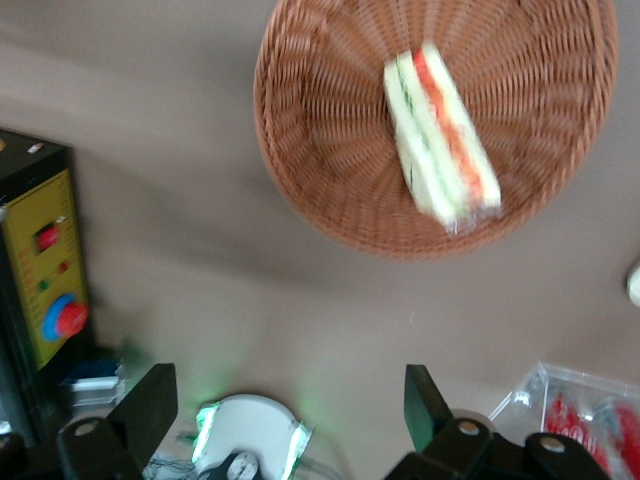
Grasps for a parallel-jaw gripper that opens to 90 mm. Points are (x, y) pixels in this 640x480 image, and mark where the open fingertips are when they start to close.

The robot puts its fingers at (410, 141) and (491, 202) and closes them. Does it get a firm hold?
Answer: No

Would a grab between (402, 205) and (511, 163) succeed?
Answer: Yes

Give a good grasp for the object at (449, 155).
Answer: [[406, 188], [501, 155]]

